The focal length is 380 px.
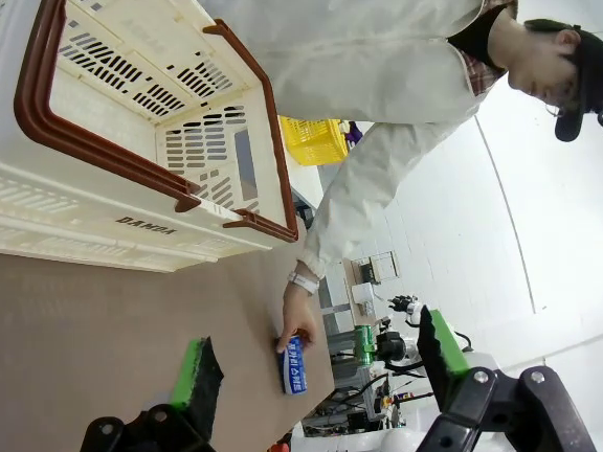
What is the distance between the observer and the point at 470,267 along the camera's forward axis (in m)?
4.401

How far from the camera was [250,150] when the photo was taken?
51.0 centimetres

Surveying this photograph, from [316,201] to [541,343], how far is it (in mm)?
4027

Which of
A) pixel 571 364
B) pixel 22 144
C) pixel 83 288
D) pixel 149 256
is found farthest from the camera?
pixel 571 364

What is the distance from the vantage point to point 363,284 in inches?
111.88

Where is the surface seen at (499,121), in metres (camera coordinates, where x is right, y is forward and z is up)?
(2.661, 4.484, 1.411)

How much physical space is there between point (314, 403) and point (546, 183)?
4.607m

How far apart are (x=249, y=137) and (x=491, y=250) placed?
456.1 centimetres

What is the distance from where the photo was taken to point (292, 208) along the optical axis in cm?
48.6

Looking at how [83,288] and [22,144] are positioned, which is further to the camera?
[83,288]

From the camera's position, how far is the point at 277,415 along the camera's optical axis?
2.402 ft

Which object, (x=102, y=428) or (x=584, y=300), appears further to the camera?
(x=584, y=300)

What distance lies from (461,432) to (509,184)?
5054 mm

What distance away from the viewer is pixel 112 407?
0.350 m

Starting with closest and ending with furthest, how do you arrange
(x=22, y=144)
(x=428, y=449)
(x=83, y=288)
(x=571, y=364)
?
1. (x=428, y=449)
2. (x=22, y=144)
3. (x=83, y=288)
4. (x=571, y=364)

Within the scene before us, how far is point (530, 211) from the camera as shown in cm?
421.1

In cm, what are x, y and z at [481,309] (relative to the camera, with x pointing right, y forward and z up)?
(223.5, 427.1, -101.5)

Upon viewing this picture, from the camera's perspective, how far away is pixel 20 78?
127 mm

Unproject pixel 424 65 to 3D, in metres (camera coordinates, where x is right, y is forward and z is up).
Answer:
(0.229, 0.637, 0.299)

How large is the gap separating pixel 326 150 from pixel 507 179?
154.46 inches

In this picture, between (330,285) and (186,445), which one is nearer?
(186,445)

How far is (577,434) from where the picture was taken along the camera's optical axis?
6.9 centimetres

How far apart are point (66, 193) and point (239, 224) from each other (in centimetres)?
16.8
